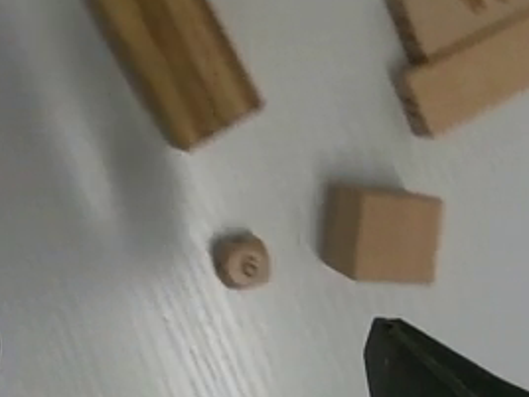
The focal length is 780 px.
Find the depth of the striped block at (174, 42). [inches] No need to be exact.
~9 in

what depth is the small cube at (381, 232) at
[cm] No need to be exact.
~26 cm

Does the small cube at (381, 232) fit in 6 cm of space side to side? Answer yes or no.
yes

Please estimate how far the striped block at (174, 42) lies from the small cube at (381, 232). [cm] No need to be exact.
~9 cm

